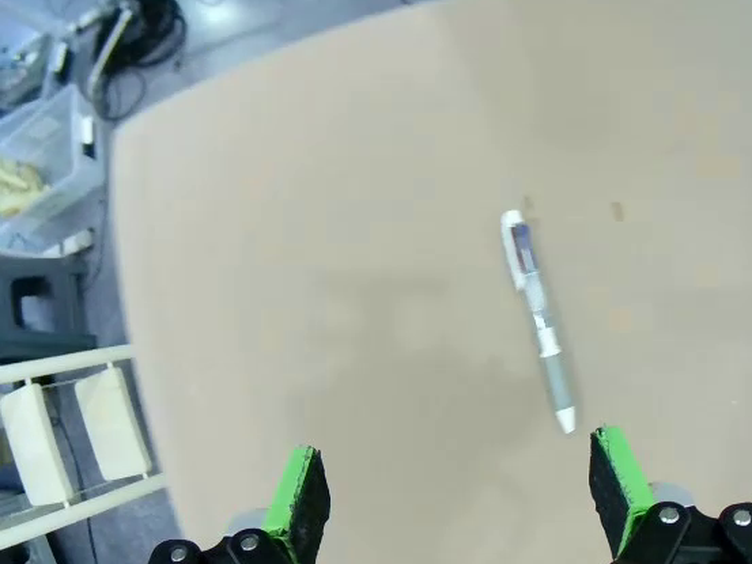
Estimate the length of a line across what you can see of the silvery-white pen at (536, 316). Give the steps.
True span ≈ 14.3 cm
Edges: (509, 210), (567, 433)
Apparent span = √((567 − 509)² + (433 − 210)²) = 230 px
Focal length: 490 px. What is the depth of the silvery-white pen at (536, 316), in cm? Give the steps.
Distance from the camera = focal length × true span ÷ apparent span = 490 × 14.3 ÷ 230 = 30.5 cm
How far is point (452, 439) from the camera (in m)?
0.310
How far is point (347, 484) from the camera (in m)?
0.319
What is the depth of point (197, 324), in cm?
33.3
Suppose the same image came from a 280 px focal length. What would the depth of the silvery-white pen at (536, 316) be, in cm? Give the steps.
Distance from the camera = focal length × true span ÷ apparent span = 280 × 14.3 ÷ 230 = 17.4 cm
